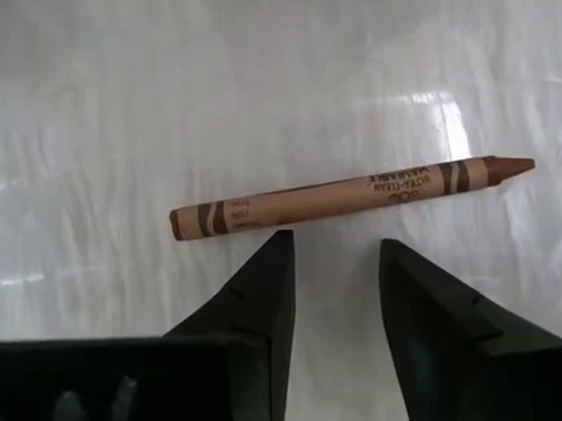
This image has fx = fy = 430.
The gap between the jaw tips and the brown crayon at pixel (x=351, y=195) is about 0.6 in.
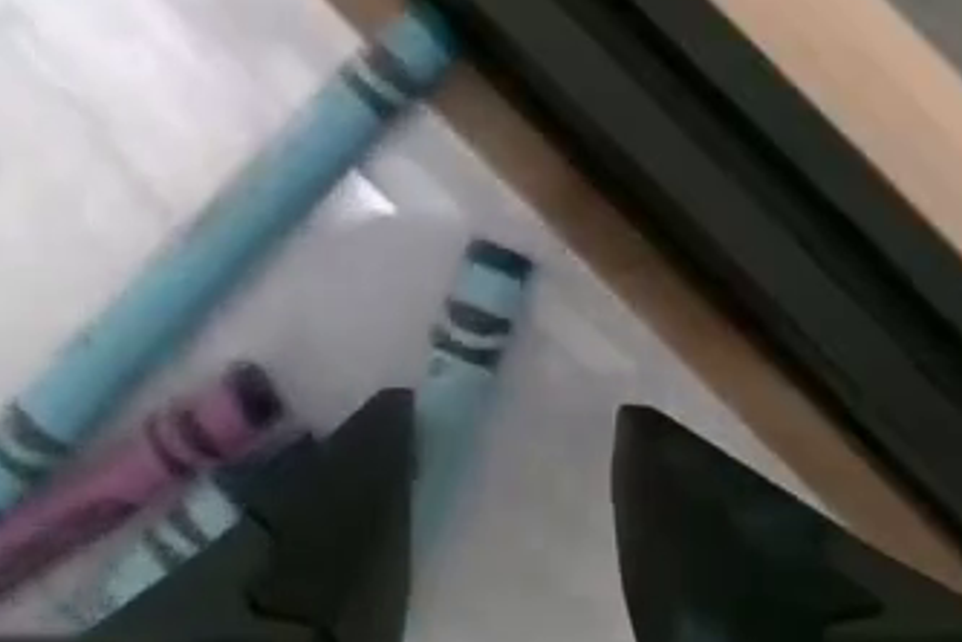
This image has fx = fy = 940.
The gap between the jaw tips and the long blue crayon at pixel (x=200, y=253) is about 1.8 in.
